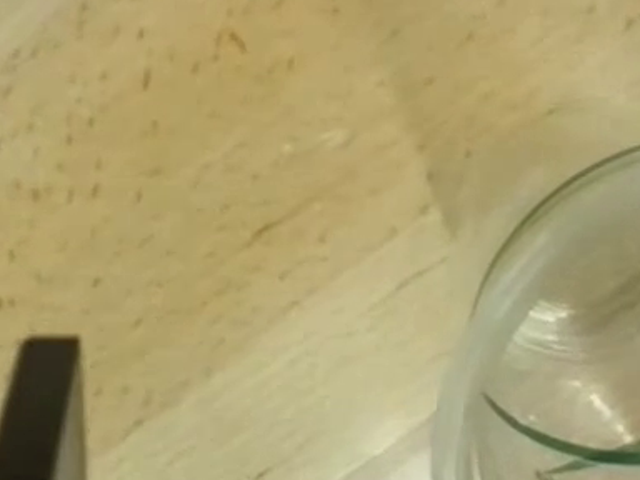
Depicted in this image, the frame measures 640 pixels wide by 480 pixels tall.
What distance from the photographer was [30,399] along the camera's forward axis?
13.5 cm

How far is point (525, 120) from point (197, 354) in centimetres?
9.4

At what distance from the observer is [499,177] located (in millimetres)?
287

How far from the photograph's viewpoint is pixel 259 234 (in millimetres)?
288

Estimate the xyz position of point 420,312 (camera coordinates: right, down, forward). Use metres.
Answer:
(0.024, 0.018, 0.296)

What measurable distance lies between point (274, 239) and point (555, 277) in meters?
0.07

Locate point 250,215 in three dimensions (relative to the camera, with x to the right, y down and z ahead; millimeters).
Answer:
(-16, -5, 287)

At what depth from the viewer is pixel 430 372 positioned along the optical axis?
0.987 feet

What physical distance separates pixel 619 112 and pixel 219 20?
9.2cm

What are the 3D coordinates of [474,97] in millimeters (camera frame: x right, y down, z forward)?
(34, -32, 282)

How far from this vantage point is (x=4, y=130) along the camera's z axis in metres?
0.28

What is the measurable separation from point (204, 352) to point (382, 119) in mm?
70

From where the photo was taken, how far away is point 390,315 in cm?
29.6

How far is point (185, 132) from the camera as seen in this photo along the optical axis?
0.918 feet

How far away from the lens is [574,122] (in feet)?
0.93

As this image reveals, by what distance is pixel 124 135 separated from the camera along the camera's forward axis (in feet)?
0.92
